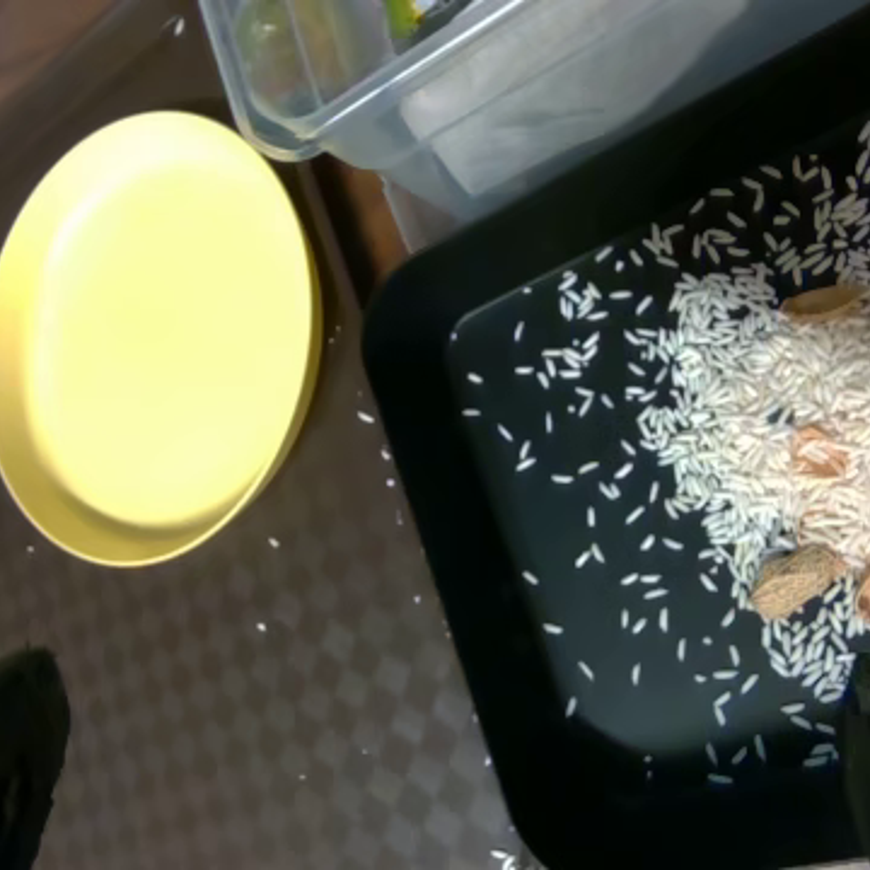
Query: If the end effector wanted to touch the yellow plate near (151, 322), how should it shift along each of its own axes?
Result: 12.5 cm left, 2.5 cm down, 24.8 cm forward
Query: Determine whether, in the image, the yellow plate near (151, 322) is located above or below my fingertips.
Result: above
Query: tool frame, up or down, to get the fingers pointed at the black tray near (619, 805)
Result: down
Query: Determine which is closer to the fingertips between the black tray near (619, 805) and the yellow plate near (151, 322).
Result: black tray
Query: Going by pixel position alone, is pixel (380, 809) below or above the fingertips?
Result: below
